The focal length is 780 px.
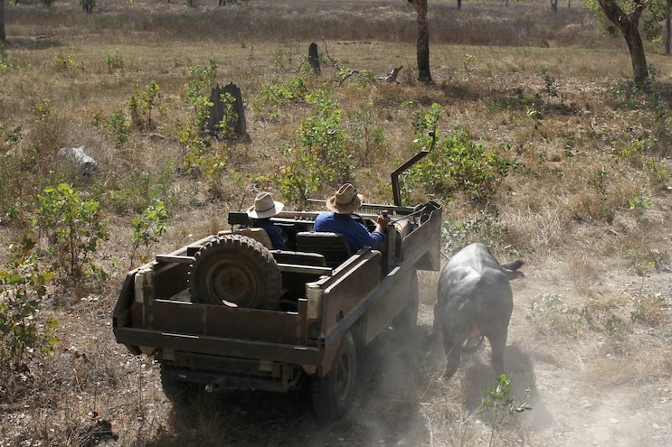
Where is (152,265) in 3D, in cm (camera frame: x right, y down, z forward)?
(-124, 28, 527)

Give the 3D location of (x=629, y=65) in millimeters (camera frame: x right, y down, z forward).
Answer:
(10230, -5507, 27314)

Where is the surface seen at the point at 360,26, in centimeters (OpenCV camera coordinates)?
(130, -1050, 4180)

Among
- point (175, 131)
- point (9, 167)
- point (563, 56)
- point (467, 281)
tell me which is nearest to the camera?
point (467, 281)

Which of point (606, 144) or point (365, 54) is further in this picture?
point (365, 54)

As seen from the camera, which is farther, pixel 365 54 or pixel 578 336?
pixel 365 54

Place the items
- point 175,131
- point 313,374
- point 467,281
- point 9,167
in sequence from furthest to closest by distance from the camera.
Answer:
point 175,131, point 9,167, point 467,281, point 313,374

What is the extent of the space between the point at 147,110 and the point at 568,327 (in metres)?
11.0

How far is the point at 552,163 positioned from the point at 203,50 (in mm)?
22287

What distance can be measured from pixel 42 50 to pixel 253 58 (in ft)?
30.1

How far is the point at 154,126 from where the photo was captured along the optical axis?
1502cm

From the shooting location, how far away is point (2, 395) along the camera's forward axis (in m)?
5.37

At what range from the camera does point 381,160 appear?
12598mm

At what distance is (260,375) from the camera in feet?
16.0

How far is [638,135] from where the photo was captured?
14844 millimetres

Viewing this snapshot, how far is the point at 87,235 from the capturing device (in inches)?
301

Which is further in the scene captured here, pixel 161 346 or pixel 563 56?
pixel 563 56

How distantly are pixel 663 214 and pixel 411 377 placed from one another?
5.93m

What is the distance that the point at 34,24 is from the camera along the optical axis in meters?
46.5

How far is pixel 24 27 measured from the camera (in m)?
44.6

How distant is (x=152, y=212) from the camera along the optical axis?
718 cm

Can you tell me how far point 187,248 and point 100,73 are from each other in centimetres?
1844

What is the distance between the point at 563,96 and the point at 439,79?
4.66 meters
